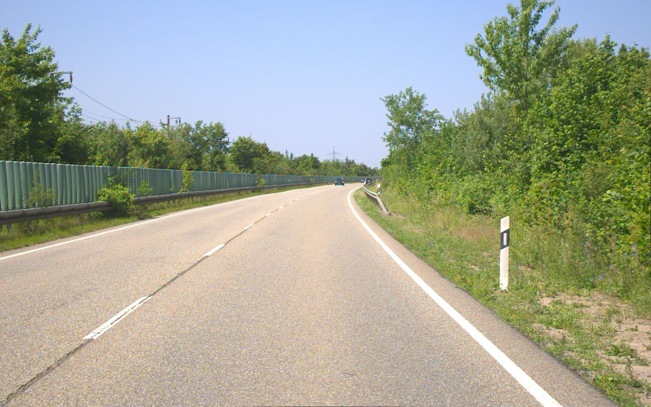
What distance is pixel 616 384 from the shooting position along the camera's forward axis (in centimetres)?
885

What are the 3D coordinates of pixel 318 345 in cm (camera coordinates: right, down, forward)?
(-4, 133, 1066)

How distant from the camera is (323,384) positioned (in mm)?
8651

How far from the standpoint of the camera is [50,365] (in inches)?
363

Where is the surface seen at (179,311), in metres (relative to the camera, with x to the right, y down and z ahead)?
(-1.61, 1.25, 13.06)

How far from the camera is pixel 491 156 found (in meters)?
39.9

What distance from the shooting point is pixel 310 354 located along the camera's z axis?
1011 centimetres

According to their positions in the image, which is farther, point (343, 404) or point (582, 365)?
point (582, 365)

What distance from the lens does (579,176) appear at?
25144 millimetres

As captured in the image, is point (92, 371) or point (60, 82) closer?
point (92, 371)

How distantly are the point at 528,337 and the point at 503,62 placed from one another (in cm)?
2166

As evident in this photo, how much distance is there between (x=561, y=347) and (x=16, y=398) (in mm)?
5352

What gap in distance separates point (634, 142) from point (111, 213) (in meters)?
22.2

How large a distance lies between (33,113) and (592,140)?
23307 mm

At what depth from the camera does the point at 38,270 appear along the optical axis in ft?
59.6

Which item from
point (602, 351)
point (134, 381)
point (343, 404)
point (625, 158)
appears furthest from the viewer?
point (625, 158)

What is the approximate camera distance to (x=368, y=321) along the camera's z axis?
12.6 metres

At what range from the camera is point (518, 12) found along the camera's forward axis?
3179cm

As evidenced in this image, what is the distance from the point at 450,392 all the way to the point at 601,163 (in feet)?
51.2

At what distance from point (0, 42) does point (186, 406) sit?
36581mm

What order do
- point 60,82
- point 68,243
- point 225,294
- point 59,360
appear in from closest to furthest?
point 59,360, point 225,294, point 68,243, point 60,82

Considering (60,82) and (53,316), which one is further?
(60,82)

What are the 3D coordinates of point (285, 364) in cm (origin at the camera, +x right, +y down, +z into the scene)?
(-31, 135, 959)
